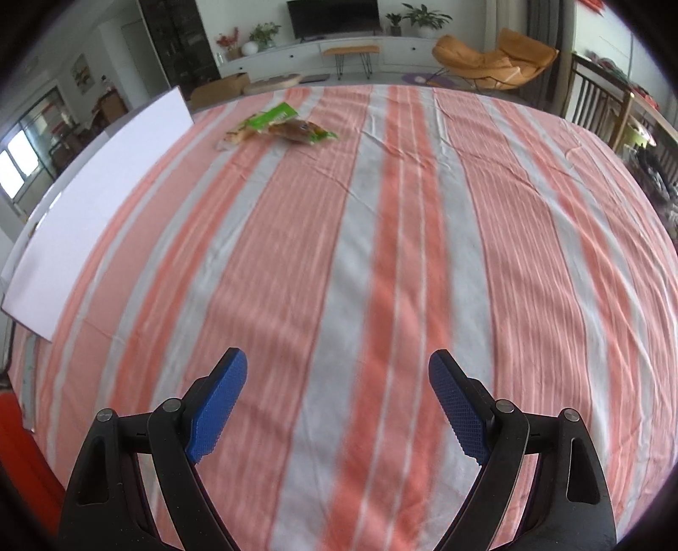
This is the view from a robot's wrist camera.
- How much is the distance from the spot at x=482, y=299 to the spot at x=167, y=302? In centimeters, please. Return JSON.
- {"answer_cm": 28.3}
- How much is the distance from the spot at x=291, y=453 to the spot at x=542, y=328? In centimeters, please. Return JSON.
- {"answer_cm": 20.6}
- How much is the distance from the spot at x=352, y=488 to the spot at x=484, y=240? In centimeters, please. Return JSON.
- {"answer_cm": 22.2}
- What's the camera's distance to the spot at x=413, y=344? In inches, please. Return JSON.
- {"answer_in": 6.7}
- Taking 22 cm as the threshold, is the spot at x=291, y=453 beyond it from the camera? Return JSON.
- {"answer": false}
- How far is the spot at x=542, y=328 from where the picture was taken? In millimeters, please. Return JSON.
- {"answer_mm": 156}
